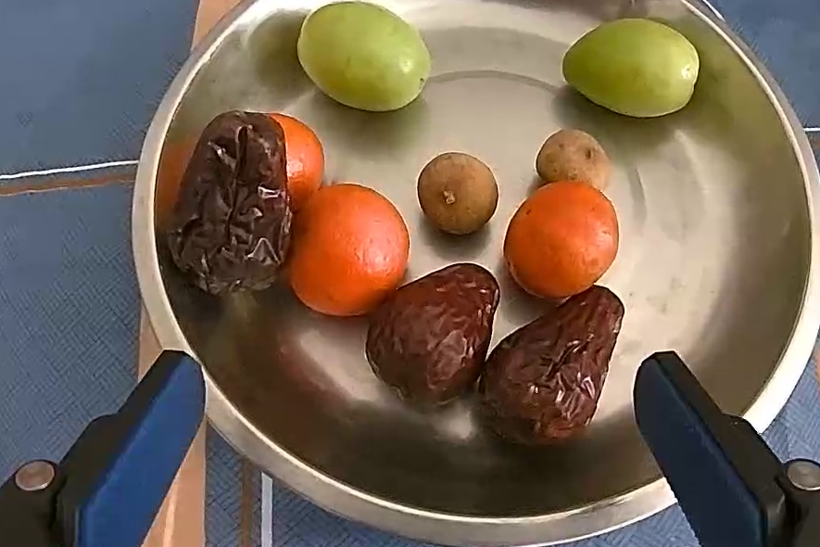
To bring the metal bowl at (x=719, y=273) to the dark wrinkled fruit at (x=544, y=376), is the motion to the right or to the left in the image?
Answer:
Left
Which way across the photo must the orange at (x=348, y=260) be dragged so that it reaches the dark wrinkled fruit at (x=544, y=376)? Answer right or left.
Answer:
Right
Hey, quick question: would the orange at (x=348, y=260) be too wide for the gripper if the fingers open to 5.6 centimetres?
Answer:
No
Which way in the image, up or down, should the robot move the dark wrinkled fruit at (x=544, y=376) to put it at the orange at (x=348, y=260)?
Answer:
Up
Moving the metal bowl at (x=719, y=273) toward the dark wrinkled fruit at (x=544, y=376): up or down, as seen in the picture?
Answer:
Down
